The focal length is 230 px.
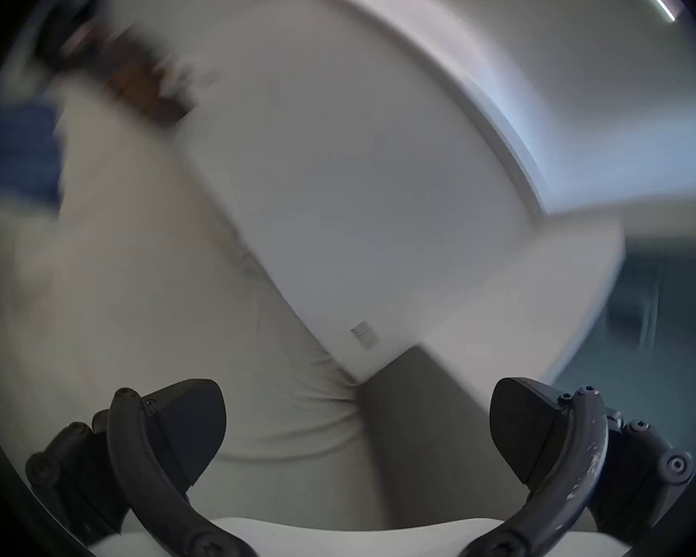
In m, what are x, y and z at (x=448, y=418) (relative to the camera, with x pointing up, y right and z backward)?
(-0.556, 0.386, -0.767)

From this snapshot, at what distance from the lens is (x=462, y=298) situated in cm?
148.5

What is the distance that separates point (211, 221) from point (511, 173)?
2.056 metres

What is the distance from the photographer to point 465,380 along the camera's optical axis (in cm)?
96.0

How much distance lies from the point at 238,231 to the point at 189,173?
527mm

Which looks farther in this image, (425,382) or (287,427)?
(425,382)

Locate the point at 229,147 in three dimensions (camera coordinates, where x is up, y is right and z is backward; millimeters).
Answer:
(829, -777, -1239)

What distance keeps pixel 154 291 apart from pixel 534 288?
1.633 m

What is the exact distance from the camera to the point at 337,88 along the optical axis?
4.145 ft

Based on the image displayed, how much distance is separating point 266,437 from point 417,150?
5.433 ft

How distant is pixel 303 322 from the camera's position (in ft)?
4.567

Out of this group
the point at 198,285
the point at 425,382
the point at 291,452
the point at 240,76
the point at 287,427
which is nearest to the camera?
the point at 291,452

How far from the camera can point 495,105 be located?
50.36 inches

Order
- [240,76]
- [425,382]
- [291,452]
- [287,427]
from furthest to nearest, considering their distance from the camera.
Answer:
[240,76]
[425,382]
[287,427]
[291,452]

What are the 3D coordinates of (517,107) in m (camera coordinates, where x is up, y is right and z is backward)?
(1.453, 1.450, -1.287)

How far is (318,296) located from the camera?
4.550 ft

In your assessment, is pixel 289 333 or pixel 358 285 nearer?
pixel 289 333

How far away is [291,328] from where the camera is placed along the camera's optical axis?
114.1 centimetres

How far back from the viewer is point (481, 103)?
4.161ft

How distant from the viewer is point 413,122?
1.338 m

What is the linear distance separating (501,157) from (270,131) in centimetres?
168.8

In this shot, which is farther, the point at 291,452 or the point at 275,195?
the point at 275,195

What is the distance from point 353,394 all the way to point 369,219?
1.031 meters
